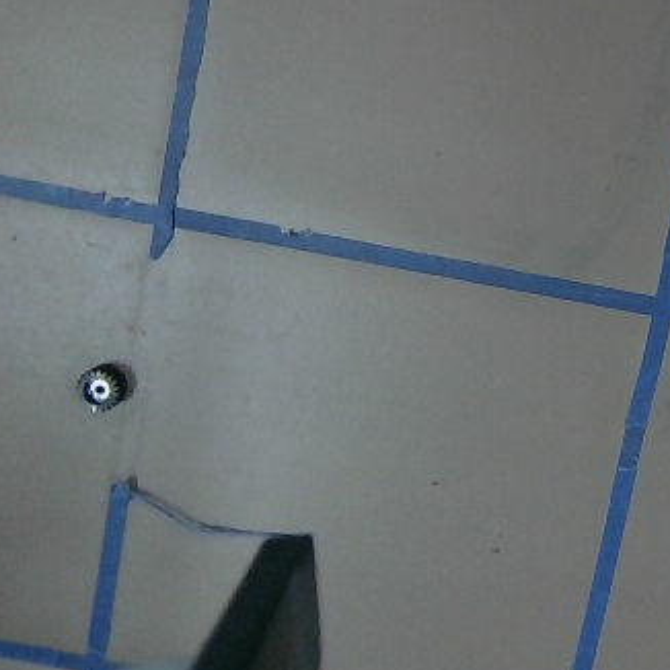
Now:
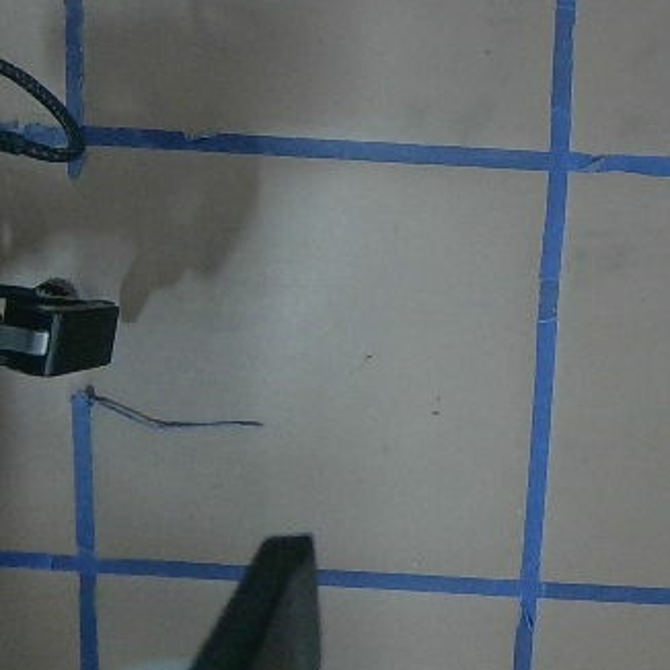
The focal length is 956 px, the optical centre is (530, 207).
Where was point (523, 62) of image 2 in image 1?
[642, 203]
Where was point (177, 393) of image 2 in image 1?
[226, 497]
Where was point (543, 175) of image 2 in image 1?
[645, 320]
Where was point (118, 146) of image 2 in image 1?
[209, 233]
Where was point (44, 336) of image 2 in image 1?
moved
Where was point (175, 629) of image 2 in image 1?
out of view
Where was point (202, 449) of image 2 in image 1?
[242, 559]
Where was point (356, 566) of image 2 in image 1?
out of view
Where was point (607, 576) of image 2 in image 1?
out of view
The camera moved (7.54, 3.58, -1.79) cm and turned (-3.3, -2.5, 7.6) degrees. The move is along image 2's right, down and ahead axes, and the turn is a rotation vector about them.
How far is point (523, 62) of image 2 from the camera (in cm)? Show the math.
Same point in image 1: (642, 203)
Lens distortion: small
With the camera's turn undone = (642, 203) rotated by (3.3, 2.5, -7.6) degrees = (680, 130)
Shift in x = 680 - 523 = 157 px
Pixels from centre = 680 - 530 = 150 px
Depth = (focal length * move right - pixels from centre * move ahead) / shift = (956 * 7.54 - 150 * (-1.79)) / 157 = (7208.24 - (-268.5)) / 157 = 7476.74 / 157 = 47.6 cm
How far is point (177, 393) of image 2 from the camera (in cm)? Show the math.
Same point in image 1: (226, 497)
Lens distortion: small
With the camera's turn undone = (226, 497) rotated by (3.3, 2.5, -7.6) degrees = (312, 469)
Shift in x = 312 - 177 = 135 px
Pixels from centre = 312 - 530 = -218 px
Depth = (focal length * move right - pixels from centre * move ahead) / shift = (956 * 7.54 - (-218) * (-1.79)) / 135 = (7208.24 - 390.22) / 135 = 6818.02 / 135 = 50.5 cm
